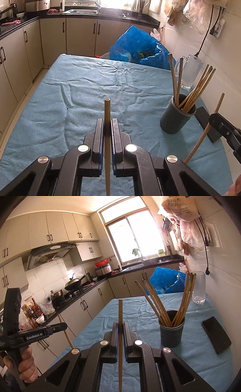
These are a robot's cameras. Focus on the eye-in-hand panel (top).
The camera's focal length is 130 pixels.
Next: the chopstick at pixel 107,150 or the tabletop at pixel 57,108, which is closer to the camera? The chopstick.
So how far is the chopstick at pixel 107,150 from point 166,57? 769 millimeters.
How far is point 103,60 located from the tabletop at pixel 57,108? 341 millimeters.
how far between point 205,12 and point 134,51 567 millimeters.
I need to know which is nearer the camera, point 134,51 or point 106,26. Point 134,51.
